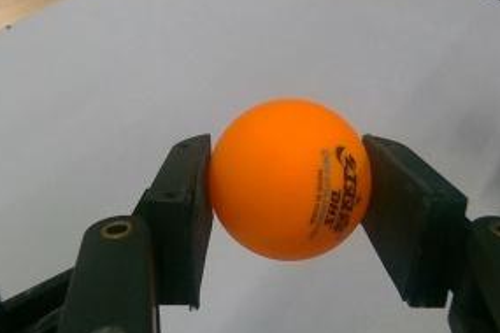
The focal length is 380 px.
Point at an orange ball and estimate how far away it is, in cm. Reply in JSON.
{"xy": [290, 179], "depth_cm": 8.1}
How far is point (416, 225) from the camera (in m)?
0.075
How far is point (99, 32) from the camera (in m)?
0.306
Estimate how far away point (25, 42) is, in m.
0.289
